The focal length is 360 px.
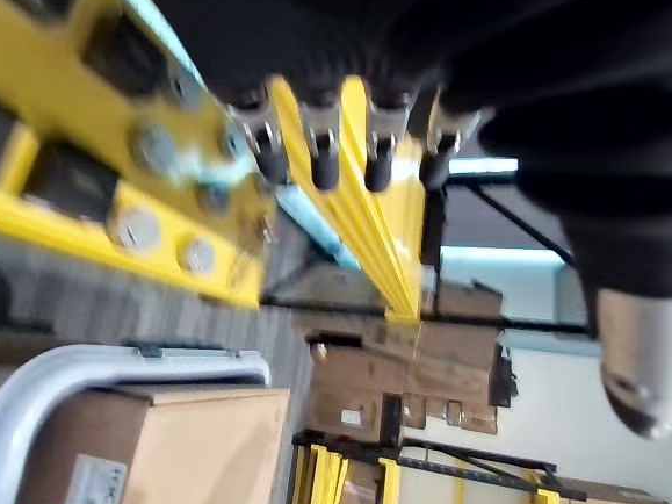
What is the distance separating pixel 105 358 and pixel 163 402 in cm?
5.5

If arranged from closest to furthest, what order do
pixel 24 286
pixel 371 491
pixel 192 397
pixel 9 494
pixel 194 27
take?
pixel 194 27, pixel 9 494, pixel 192 397, pixel 24 286, pixel 371 491

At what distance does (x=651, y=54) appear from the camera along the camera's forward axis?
6.5 centimetres

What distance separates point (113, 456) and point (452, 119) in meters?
0.30

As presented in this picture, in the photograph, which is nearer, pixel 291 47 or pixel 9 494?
pixel 291 47

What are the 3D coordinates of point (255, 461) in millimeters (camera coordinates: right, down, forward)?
(-99, 258, 432)

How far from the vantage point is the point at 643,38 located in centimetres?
6.3

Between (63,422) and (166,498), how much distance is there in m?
0.10

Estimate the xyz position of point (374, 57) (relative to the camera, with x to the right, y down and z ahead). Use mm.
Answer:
(7, -34, 67)

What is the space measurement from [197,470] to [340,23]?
38.1cm

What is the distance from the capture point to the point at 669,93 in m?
0.09

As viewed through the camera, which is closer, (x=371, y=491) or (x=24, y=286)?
(x=24, y=286)

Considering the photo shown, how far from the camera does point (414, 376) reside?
169.0 cm

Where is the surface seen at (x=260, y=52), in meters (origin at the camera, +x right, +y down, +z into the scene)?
(-0.014, -0.036, 0.069)

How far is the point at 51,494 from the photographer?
9.61 inches

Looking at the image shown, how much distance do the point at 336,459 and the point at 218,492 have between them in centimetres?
154.9

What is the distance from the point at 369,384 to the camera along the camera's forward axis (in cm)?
174.9

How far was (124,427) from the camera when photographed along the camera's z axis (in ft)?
0.84

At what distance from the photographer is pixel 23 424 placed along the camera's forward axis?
0.23 meters

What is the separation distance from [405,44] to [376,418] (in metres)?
1.84

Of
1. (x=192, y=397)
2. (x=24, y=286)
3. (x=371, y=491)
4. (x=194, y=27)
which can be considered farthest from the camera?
(x=371, y=491)

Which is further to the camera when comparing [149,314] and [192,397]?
[149,314]

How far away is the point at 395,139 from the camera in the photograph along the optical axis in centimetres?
11.9
